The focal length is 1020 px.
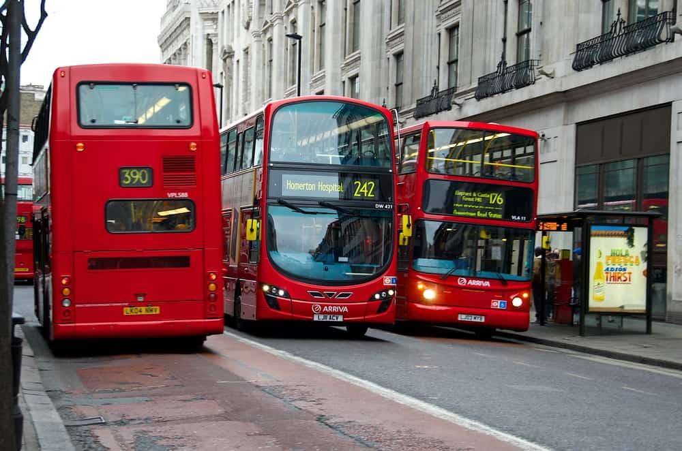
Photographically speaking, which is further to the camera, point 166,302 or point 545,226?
point 545,226

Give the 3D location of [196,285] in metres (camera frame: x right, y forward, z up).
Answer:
(-1.98, 14.05, -0.82)

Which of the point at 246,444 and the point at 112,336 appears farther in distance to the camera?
the point at 112,336

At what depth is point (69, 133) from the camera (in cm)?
1356

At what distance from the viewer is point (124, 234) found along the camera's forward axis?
543 inches

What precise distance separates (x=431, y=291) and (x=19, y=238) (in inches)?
1085

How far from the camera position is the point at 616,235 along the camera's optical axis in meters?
20.4

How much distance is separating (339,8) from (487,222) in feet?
104

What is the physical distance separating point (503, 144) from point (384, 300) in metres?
4.29

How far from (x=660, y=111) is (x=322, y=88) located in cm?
2841

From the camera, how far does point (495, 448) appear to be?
25.7ft

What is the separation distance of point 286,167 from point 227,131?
173 inches

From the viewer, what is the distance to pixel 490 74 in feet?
105

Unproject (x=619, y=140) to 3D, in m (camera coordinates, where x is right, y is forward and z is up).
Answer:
(7.05, 25.88, 2.15)

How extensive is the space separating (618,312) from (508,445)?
13179mm

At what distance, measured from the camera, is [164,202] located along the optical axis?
45.6ft

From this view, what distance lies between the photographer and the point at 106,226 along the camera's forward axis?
1373 centimetres

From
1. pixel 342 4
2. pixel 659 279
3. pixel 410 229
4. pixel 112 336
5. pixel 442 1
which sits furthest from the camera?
pixel 342 4

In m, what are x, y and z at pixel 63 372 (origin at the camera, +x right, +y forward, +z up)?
(-3.38, 12.48, -1.80)

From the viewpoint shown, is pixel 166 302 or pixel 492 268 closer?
pixel 166 302

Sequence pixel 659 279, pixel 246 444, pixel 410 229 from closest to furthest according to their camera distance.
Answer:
pixel 246 444, pixel 410 229, pixel 659 279

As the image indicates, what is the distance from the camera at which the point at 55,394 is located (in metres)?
10.6

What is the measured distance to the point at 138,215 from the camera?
1387 centimetres
